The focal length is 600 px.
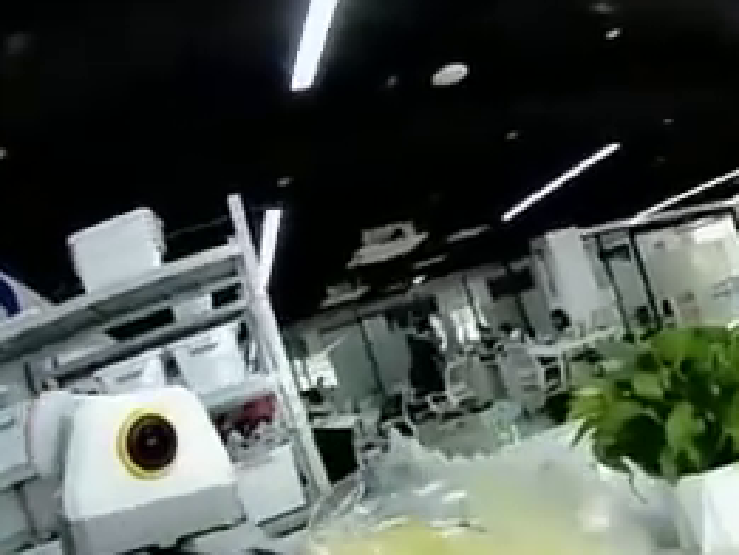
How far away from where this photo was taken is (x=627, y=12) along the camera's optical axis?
298.7 cm

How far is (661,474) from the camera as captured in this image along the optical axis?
0.696 m

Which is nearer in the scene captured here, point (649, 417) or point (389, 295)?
point (649, 417)

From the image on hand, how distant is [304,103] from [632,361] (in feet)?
9.651

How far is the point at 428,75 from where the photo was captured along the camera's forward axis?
339.6 cm

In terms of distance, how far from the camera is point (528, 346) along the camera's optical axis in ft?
18.088

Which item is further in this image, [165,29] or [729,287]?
[729,287]

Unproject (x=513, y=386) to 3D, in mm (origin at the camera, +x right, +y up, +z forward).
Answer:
(1364, -1015, 5468)

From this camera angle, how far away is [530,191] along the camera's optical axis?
5.605 m

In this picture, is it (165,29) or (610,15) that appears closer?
(165,29)

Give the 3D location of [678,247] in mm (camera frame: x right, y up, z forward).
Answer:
(2867, 403, 5140)

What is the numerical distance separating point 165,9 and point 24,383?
7.029 feet

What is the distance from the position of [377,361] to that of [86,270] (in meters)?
3.410

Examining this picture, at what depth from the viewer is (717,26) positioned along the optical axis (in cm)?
315.0

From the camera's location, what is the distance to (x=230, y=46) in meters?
2.662

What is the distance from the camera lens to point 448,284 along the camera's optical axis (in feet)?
18.616

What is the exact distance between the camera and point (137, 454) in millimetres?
214

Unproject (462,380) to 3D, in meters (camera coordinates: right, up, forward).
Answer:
(0.871, -0.959, 5.472)

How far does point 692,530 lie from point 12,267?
161.52 inches

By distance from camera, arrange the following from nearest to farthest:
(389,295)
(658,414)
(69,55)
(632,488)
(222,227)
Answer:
(658,414), (632,488), (69,55), (222,227), (389,295)

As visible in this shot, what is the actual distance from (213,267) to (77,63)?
115.7 cm

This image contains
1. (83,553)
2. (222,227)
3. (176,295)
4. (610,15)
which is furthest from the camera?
(222,227)

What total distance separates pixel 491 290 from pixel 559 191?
118.0 centimetres
